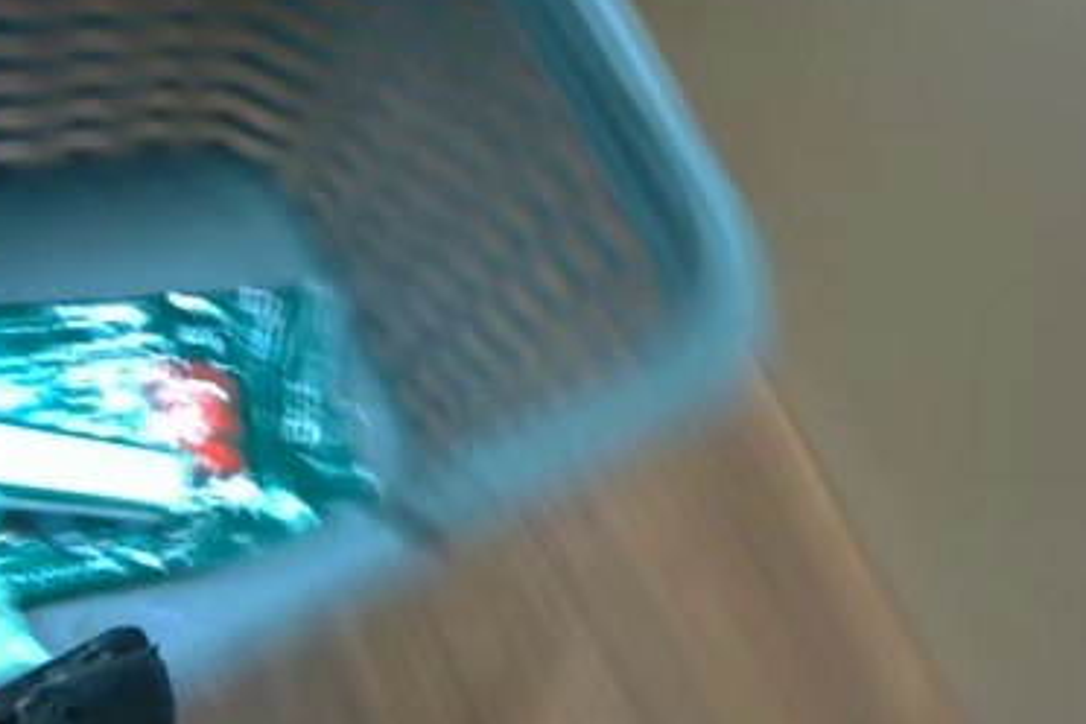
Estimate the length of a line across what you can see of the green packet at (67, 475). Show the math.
Real span ≈ 13.3 cm
Edges: (56, 306), (75, 594)
Apparent span = √((75 - 56)² + (594 - 306)²) = 289 px
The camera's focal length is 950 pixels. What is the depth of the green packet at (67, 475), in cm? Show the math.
Depth = focal length · real span / apparent span = 950 · 13.3 / 289 = 43.7 cm
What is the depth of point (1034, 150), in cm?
54.8
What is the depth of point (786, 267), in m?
0.70
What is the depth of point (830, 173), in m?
0.65
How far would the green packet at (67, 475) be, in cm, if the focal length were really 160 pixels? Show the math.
Depth = focal length · real span / apparent span = 160 · 13.3 / 289 = 7.4 cm
